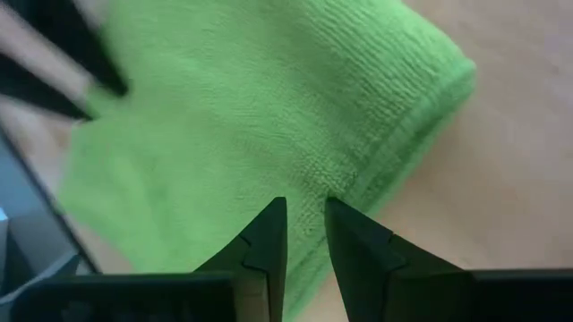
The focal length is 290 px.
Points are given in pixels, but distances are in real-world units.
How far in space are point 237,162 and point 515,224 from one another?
107mm

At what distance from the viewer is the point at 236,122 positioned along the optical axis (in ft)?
0.431

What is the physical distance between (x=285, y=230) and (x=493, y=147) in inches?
2.73

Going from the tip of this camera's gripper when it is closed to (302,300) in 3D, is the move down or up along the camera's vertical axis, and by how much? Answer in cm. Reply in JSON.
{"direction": "down", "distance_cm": 4.8}

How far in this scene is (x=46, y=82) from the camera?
0.397 feet

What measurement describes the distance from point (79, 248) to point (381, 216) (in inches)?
11.12

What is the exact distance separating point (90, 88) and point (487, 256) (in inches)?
9.14

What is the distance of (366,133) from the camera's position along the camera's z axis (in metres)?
0.105

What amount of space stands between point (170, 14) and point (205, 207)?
98 mm

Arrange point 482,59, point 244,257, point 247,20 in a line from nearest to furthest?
1. point 244,257
2. point 482,59
3. point 247,20

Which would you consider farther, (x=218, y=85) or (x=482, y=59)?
(x=218, y=85)

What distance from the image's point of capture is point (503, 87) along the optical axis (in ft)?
0.279

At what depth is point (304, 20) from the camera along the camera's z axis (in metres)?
0.107

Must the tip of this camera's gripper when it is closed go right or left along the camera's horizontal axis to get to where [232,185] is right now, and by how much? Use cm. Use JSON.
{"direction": "left", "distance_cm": 3.6}

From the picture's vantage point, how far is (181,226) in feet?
0.554

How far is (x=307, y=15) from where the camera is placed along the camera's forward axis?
106 millimetres

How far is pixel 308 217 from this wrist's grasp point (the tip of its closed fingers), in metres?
0.016

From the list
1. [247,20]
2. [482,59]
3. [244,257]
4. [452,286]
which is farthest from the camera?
[247,20]

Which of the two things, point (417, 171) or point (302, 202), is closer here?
point (417, 171)

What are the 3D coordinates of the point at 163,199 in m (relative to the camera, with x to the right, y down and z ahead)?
(-0.072, 0.023, 0.173)

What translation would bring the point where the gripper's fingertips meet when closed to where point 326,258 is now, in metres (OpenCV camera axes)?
(0.008, 0.024, 0.018)

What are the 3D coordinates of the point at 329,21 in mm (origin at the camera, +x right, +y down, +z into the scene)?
(16, -50, 103)

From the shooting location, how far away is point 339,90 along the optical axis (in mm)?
106

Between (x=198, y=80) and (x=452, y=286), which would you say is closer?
(x=452, y=286)

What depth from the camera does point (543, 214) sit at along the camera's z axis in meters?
0.087

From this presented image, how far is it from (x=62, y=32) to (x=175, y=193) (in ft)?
0.309

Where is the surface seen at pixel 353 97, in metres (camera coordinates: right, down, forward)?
(0.025, -0.023, 0.104)
